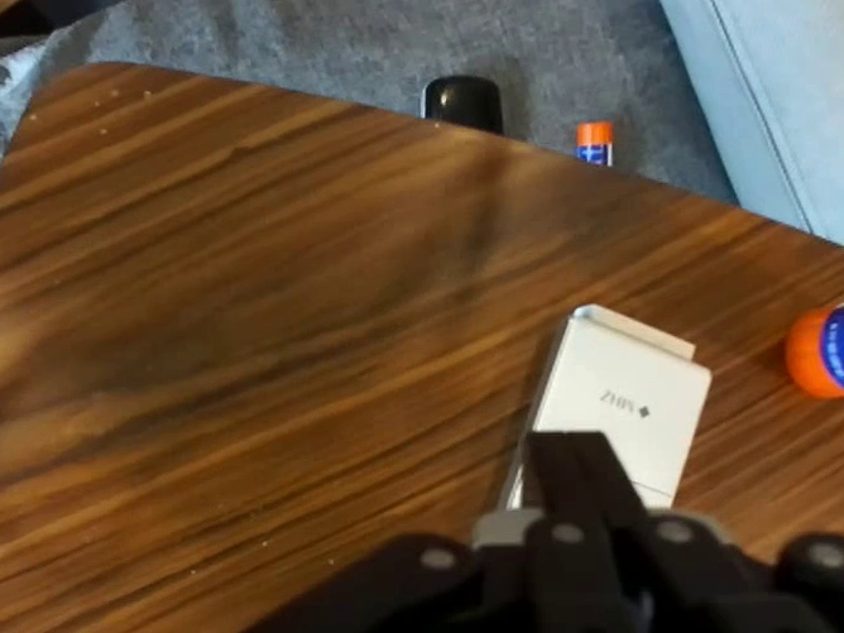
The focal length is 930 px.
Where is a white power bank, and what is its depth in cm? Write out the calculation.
Pixel: (626, 406)
Opposite edges: (544, 374), (694, 434)
Size in the image = √((694 - 544)² + (434 - 374)²) = 162 px
Physical size ≈ 4.5 cm
Distance from the camera = focal length · physical size / size in the image = 930 · 4.5 / 162 = 25.8 cm
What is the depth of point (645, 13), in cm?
78.9
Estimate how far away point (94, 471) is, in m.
0.236
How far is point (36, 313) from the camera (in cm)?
23.5
